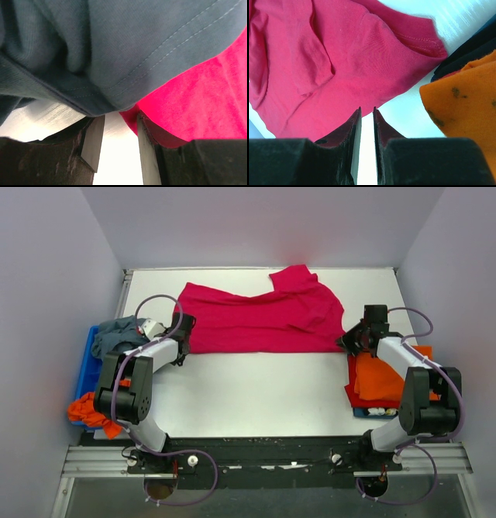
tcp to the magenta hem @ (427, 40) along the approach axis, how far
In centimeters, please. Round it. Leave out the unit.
5

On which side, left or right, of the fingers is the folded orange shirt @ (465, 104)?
right

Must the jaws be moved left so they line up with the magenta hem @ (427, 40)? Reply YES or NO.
NO

